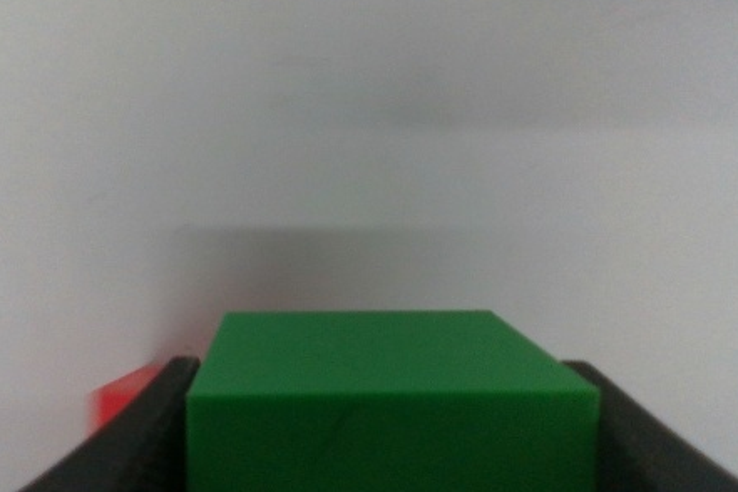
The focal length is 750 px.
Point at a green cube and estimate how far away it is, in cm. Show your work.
Position in the image: (374, 417)
Opposite edges: (188, 417), (598, 417)
Span in pixels = 598 − 188 = 410 px
True span ≈ 5.3 cm
Depth = focal length × true span ÷ span in pixels = 750 × 5.3 ÷ 410 = 9.7 cm
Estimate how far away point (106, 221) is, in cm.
24.5
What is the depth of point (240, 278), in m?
0.24
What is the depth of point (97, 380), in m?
0.24
